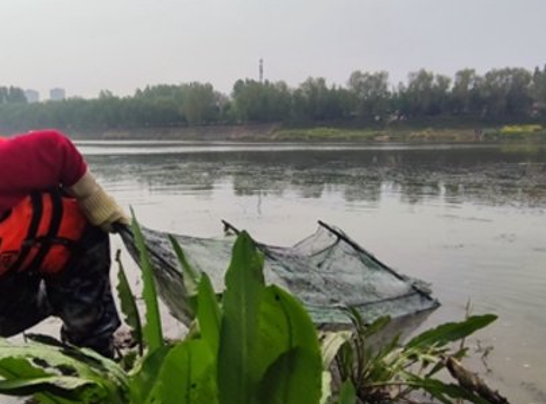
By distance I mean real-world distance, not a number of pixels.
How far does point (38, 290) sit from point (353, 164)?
54.2 feet

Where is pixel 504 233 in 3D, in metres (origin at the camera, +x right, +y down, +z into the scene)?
(2.63, 0.37, 6.89)

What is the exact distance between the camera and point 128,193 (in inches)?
414

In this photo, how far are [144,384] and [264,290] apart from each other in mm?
288

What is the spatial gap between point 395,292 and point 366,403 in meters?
1.36

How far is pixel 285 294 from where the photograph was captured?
3.30 feet

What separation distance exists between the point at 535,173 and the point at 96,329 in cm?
1479

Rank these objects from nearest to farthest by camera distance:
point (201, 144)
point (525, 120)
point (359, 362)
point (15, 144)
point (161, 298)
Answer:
point (15, 144), point (359, 362), point (161, 298), point (201, 144), point (525, 120)

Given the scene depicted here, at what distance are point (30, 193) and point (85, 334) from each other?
70cm

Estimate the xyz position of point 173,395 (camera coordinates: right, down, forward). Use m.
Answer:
(-0.19, 0.36, 1.04)

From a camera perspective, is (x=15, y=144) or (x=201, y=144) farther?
(x=201, y=144)

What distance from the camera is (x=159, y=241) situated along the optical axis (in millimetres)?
2988

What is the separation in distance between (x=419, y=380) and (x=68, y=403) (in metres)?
1.49

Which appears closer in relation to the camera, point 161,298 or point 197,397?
point 197,397

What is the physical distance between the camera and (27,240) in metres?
2.07

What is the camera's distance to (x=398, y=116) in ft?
195

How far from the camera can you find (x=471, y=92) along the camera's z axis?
59.1 m

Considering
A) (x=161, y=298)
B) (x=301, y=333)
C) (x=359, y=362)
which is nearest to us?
(x=301, y=333)

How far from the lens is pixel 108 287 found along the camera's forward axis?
2.48m

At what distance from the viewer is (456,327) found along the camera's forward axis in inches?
84.1

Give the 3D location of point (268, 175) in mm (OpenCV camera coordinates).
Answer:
(-144, -680, 14921)

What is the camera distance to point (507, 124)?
54.1 meters

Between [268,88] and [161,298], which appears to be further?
[268,88]
